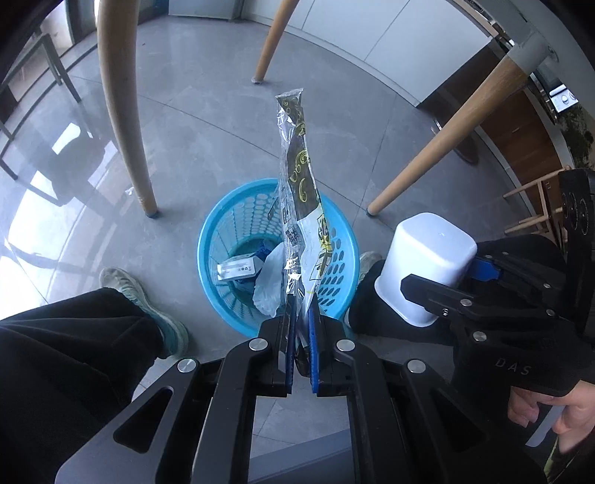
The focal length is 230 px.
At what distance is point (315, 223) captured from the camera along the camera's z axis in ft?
0.39

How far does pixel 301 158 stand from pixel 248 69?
968 millimetres

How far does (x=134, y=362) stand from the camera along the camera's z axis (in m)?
0.24

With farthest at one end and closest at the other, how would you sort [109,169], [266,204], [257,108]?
[257,108], [109,169], [266,204]

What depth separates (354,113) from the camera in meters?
0.85

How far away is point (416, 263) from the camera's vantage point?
0.421ft

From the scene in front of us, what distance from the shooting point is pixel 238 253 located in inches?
22.13

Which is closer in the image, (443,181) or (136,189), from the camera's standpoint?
(136,189)

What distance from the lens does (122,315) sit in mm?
294

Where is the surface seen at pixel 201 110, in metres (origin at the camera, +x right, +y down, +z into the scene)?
(-0.340, -0.471, 0.645)

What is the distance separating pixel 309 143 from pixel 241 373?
2.549 ft

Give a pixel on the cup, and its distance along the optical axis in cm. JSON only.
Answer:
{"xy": [428, 261], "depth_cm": 12.3}

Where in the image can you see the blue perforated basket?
(223,238)

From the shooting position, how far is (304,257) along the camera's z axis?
0.12m

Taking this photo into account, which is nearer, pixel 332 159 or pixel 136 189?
pixel 136 189

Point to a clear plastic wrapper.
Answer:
(300, 209)

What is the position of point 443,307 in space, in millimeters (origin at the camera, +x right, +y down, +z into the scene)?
(74, 32, 99)

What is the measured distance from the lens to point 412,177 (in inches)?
19.26

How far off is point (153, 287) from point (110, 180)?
36.8 centimetres

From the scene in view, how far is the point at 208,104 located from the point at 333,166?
0.51 metres
